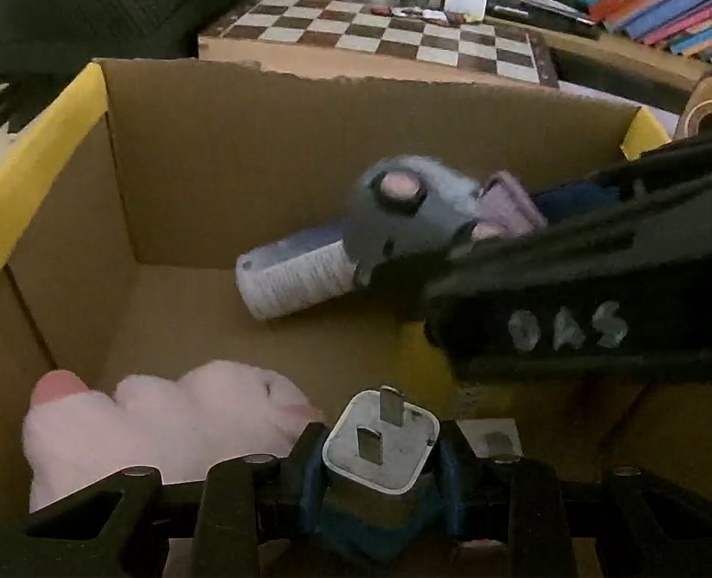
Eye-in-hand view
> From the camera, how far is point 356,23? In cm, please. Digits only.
43.3
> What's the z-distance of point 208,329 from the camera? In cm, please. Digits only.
25.5
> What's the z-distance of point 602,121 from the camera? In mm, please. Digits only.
210
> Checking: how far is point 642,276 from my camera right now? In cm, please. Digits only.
7.7
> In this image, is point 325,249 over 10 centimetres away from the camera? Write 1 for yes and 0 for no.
1
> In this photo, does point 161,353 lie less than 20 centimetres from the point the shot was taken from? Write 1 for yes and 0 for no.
0
